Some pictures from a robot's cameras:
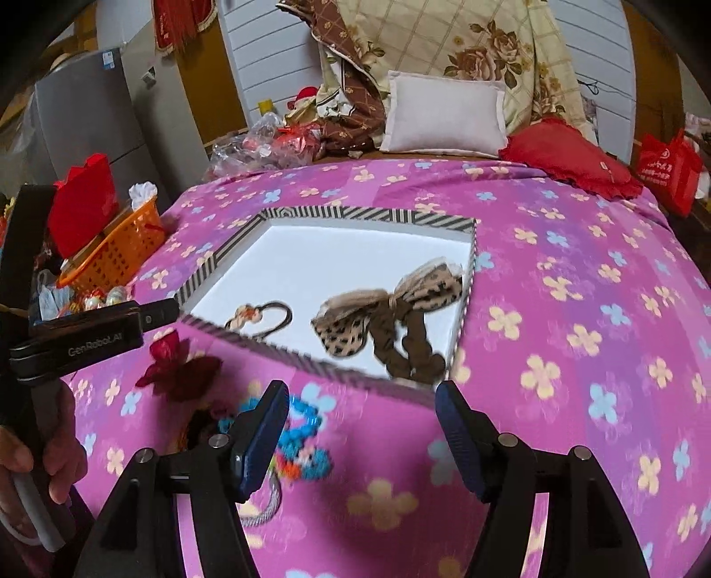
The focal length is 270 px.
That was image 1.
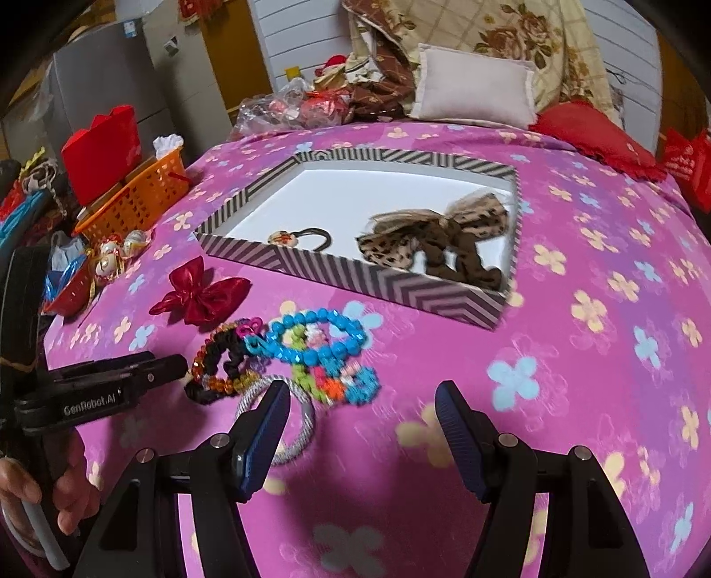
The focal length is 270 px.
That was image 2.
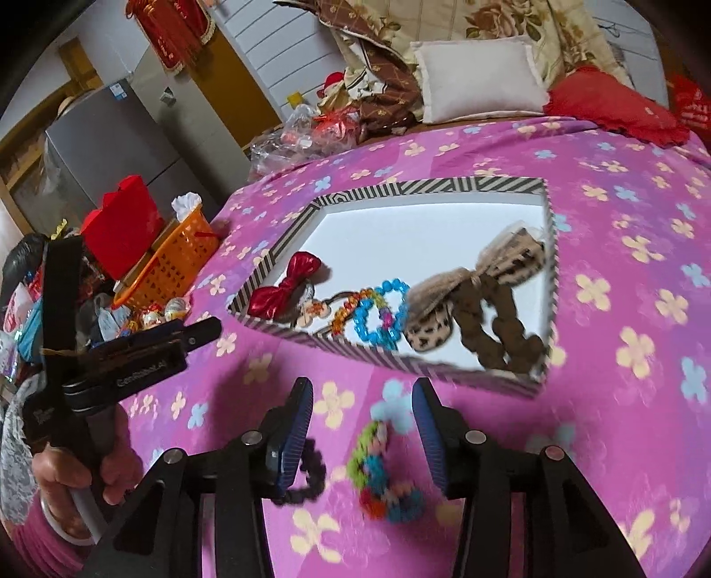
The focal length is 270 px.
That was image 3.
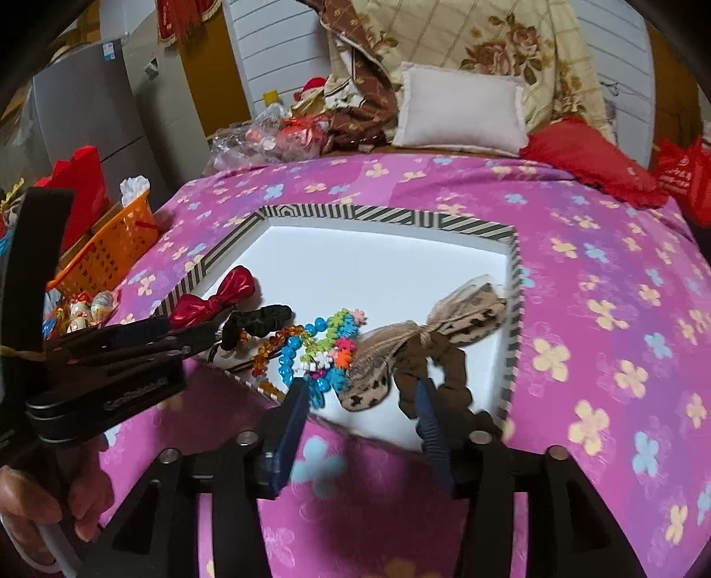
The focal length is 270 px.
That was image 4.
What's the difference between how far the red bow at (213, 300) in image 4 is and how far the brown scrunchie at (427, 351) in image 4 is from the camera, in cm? 7.5 cm
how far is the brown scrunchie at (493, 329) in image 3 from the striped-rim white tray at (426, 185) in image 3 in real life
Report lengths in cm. 21.0 cm
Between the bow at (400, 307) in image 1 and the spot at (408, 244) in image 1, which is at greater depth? the spot at (408, 244) in image 1
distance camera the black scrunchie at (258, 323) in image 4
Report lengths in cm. 21.8 cm
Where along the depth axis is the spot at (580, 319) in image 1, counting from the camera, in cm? 21.6 cm
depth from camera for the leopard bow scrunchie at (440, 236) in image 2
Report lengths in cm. 19.8 cm
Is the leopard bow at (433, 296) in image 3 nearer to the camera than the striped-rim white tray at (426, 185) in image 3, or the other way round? the leopard bow
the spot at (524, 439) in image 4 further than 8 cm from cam yes
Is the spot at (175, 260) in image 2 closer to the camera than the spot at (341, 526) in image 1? no
